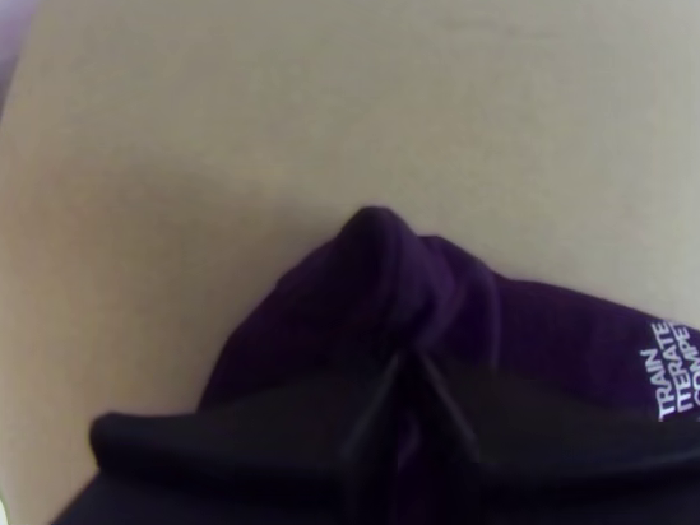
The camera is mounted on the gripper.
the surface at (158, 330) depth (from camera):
6.8 in
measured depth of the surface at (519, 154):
6.4 in
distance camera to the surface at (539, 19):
6.7 in
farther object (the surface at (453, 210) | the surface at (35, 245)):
the surface at (35, 245)
